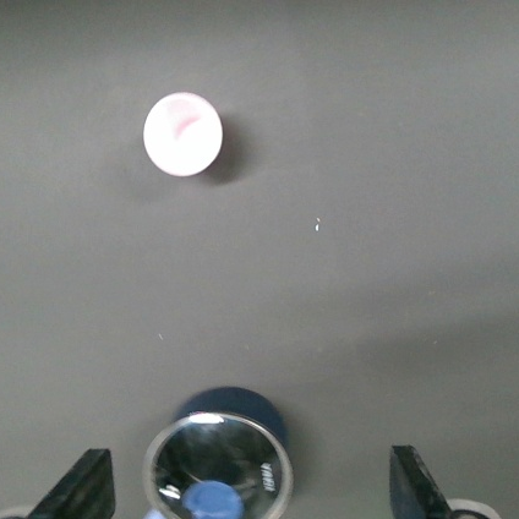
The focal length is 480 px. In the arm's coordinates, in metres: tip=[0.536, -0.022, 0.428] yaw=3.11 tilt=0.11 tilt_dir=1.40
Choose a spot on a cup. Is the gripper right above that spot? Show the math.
Cup: at (184, 134)
Going straight down, the gripper lands at: (279, 280)
Gap right in the picture ≈ -0.093 m
Gap up in the picture ≈ 0.165 m
Picture right, in the arm's axes = (cos(yaw), sin(yaw)) = (cos(3.11), sin(3.11)) = (-1.000, 0.032)
Picture up, in the arm's axes = (-sin(yaw), cos(yaw)) = (-0.032, -1.000)
Move = gap right × picture right + gap up × picture up = -0.093 × (-1.000, 0.032) + 0.165 × (-0.032, -1.000) = (0.088, -0.168) m
Goal = tip + move = (0.536, -0.022) + (0.088, -0.168) = (0.624, -0.190) m
Length of the move = √(0.088² + (-0.168)²) = 0.190 m
Lined up (within 0.02 m)? 0.190 ≥ 0.02, so no
